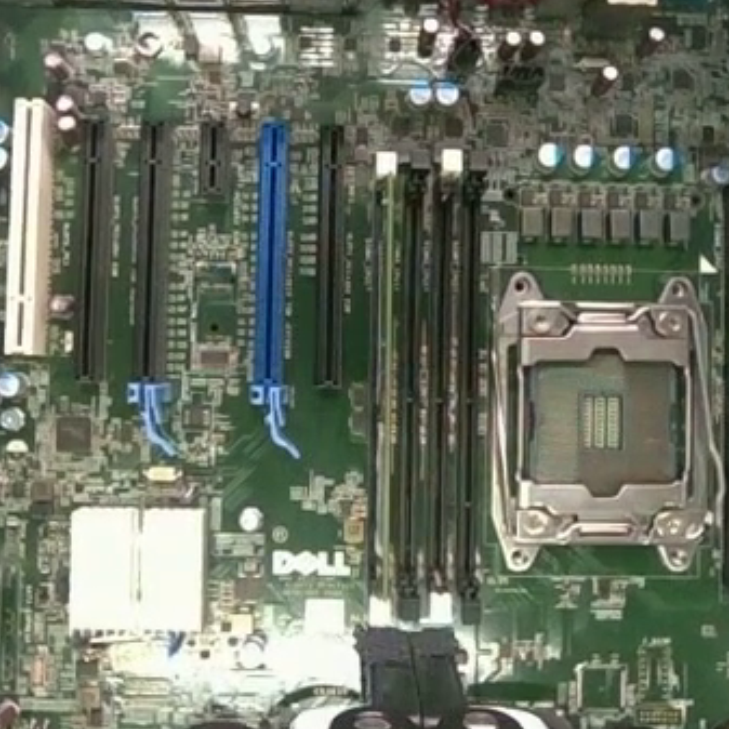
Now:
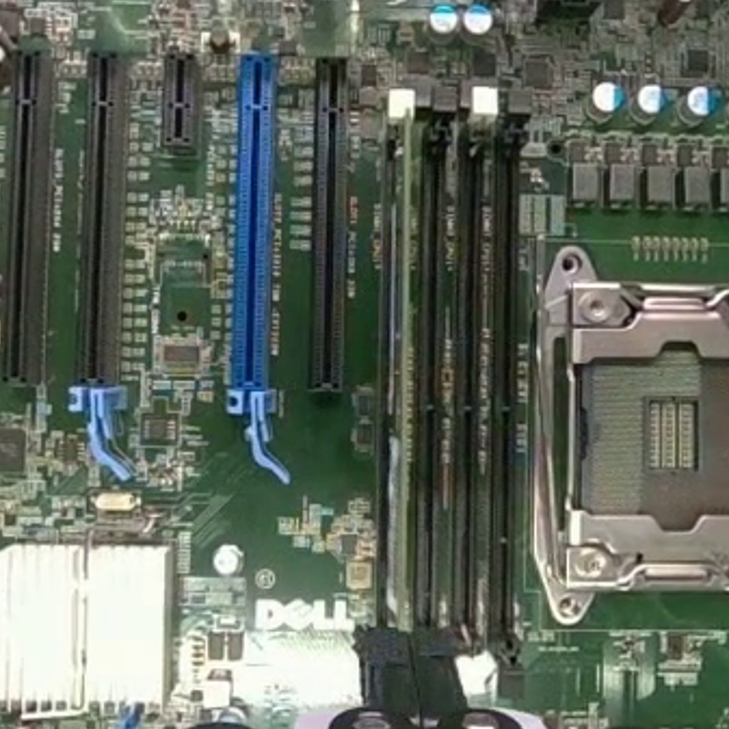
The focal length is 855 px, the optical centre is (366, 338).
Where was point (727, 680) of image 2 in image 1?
[646, 616]
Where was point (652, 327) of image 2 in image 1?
[584, 337]
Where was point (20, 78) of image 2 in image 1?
[88, 142]
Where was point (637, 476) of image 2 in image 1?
[573, 454]
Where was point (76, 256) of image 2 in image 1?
[131, 280]
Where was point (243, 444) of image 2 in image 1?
[263, 428]
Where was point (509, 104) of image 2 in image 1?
[471, 163]
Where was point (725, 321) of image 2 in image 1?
[643, 332]
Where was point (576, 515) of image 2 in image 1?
[525, 485]
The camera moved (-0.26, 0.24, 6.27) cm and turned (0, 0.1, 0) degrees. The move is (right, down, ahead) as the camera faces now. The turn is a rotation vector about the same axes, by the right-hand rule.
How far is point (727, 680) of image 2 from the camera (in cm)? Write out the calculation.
Match in image 1: (646, 616)
Lens distortion: small
With the camera's turn undone = (646, 616) rotated by (0, -0.1, 0) degrees = (644, 616)
Parallax in x = 644 − 727 = -83 px
Pixels from centre = 644 − 366 = 278 px
Depth = (focal length × move right − pixels from centre × move ahead) ÷ parallax = (855 × (-0.26) − 278 × 6.27) ÷ (-83) = (-222.3 − 1743.06) ÷ (-83) = -1965.36 ÷ (-83) = 23.7 cm
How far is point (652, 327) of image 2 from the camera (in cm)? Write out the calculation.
Match in image 1: (584, 337)
Lens distortion: small
With the camera's turn undone = (584, 337) rotated by (0, -0.1, 0) degrees = (582, 337)
Parallax in x = 582 − 652 = -70 px
Pixels from centre = 582 − 366 = 216 px
Depth = (focal length × move right − pixels from centre × move ahead) ÷ parallax = (855 × (-0.26) − 216 × 6.27) ÷ (-70) = (-222.3 − 1354.32) ÷ (-70) = -1576.62 ÷ (-70) = 22.5 cm
